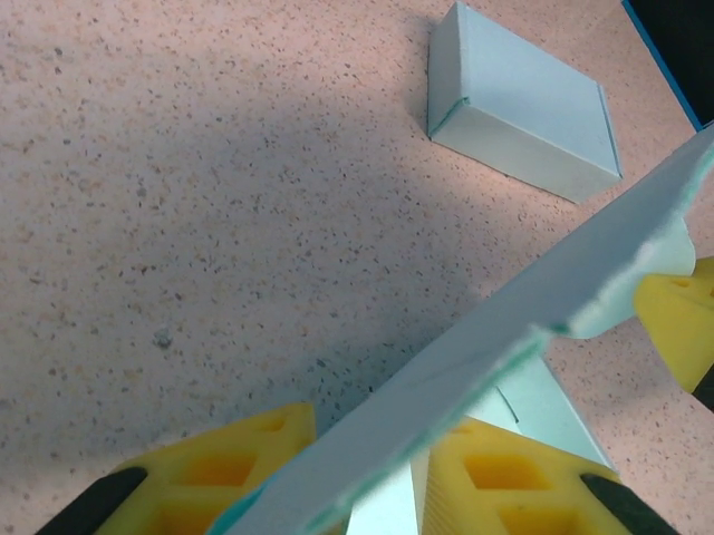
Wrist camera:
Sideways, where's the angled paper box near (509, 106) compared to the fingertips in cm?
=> Right by 9.8 centimetres.
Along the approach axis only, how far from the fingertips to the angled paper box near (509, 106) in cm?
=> About 24.7 centimetres.
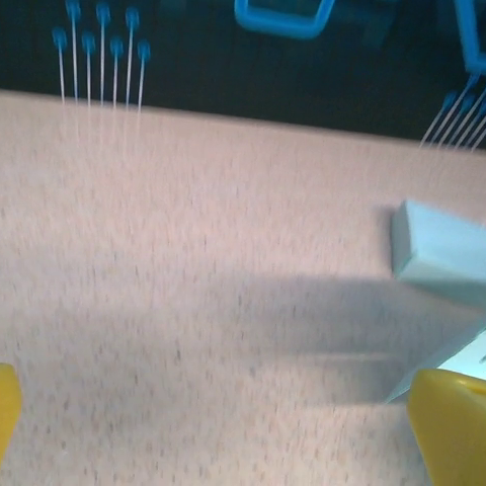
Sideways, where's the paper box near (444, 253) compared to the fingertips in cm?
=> Right by 25.5 centimetres.
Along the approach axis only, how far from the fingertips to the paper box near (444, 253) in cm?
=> About 31.6 centimetres.
